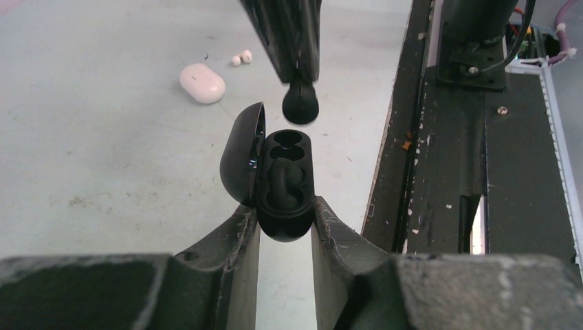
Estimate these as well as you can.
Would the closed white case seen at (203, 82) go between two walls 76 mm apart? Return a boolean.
True
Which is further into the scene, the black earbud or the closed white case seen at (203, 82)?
The closed white case is further.
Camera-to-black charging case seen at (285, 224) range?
I'd estimate 115 mm.
